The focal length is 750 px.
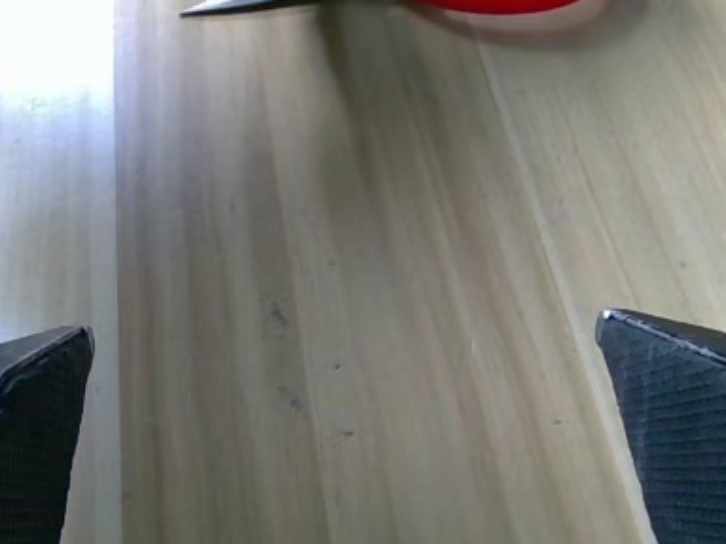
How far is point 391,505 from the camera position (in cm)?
19.8

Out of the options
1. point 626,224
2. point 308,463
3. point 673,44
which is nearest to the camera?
point 308,463

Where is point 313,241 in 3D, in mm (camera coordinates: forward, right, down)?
(237, -16, -10)

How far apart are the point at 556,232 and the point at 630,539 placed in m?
0.09

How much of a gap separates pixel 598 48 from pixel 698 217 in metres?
0.07

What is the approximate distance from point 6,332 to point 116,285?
0.123 ft

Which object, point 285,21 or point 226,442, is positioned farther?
point 285,21

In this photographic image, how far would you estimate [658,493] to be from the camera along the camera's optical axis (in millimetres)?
92

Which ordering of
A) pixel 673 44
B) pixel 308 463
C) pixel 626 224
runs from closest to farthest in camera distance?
pixel 308 463 < pixel 626 224 < pixel 673 44

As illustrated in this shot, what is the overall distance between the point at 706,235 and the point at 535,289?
0.179ft

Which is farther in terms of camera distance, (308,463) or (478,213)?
(478,213)

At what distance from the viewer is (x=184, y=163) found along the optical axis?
253 mm

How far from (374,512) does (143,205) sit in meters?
0.12

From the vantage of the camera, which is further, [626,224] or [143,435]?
[626,224]

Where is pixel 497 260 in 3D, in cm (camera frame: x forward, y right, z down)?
(23.3, 4.0, -0.3)

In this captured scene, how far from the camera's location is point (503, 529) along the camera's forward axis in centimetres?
19.5

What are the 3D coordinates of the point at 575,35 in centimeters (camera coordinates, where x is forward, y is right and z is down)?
(27.5, 7.4, -8.4)

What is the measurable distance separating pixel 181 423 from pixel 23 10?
19.1cm

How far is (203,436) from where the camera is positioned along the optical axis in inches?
8.18

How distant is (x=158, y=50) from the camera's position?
27.8 cm

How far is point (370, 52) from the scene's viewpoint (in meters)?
0.27

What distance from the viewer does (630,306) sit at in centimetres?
22.5

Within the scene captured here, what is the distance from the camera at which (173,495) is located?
20.0 centimetres
